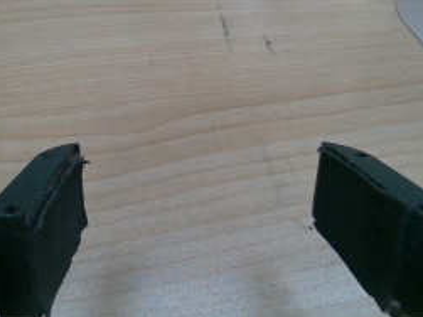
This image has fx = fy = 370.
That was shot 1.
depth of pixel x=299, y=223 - 14.5cm
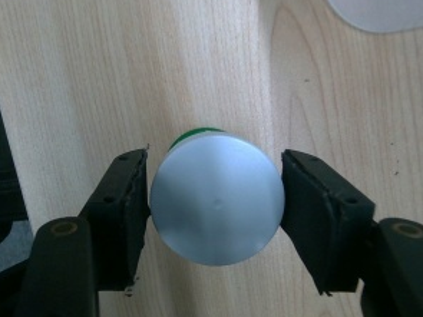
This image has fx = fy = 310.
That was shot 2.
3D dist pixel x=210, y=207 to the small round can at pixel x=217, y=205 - 0.2cm
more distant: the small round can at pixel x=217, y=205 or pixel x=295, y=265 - Pixel x=295, y=265
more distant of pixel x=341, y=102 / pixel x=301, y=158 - Pixel x=341, y=102
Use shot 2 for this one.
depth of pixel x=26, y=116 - 13.6cm
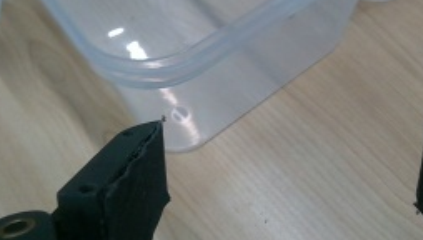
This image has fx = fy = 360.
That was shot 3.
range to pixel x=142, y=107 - 25.6cm
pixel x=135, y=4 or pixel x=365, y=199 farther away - Pixel x=135, y=4
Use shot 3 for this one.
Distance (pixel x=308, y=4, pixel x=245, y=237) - 13.5cm
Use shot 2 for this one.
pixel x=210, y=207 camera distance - 8.5cm
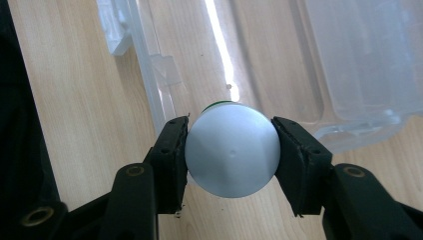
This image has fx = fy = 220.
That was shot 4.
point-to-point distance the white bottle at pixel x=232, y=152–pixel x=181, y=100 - 17.6cm
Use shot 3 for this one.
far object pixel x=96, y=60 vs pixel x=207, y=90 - Pixel x=207, y=90
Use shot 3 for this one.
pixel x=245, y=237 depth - 21.3cm
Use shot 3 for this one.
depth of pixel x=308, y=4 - 17.3cm
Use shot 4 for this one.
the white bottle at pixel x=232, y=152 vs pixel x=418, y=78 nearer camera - The white bottle at pixel x=232, y=152
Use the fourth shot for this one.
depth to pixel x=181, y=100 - 25.3cm
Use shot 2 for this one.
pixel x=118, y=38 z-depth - 13.4cm
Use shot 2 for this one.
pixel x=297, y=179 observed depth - 8.8cm
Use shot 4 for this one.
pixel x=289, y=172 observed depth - 8.1cm
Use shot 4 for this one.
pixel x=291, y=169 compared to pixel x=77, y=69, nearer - Pixel x=291, y=169
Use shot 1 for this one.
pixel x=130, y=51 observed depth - 19.4cm
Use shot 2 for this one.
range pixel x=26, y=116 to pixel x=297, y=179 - 12.1cm
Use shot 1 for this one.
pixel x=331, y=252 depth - 14.0cm
